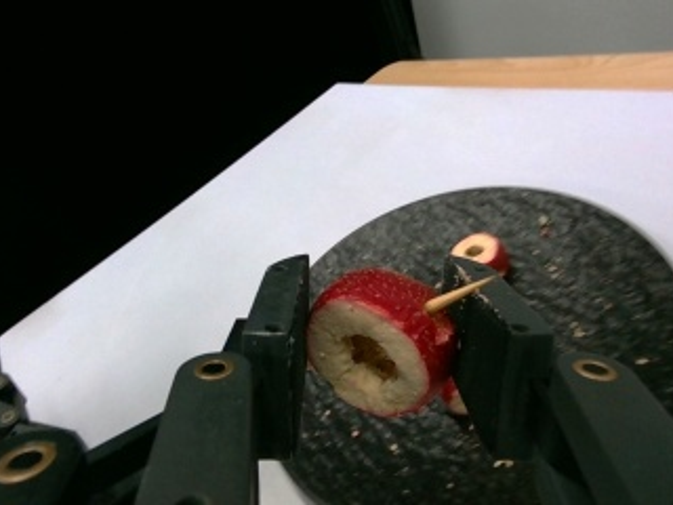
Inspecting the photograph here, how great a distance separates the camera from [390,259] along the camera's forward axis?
295mm

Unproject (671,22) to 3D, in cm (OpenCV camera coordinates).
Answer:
(80.2, -55.2, 108.3)

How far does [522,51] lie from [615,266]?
4.512ft

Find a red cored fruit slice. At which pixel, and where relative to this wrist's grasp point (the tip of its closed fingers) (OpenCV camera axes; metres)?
(371, 341), offset (-0.002, 0.012, -0.018)

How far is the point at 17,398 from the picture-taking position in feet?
0.71

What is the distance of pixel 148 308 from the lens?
1.335 ft

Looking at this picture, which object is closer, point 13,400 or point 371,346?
point 371,346

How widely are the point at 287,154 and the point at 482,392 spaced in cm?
46.7

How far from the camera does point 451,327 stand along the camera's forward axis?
9.0 centimetres

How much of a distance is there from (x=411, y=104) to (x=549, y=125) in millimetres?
165

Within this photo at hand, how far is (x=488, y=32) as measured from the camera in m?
1.41

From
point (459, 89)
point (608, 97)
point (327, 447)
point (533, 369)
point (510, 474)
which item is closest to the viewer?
point (533, 369)

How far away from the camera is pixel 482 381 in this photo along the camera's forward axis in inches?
3.18

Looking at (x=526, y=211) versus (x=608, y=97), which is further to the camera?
(x=608, y=97)

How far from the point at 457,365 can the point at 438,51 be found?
1667 mm

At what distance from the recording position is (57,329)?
454mm

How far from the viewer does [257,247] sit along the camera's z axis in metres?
0.40

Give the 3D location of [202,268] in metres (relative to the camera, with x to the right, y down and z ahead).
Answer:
(-0.122, 0.014, 0.417)
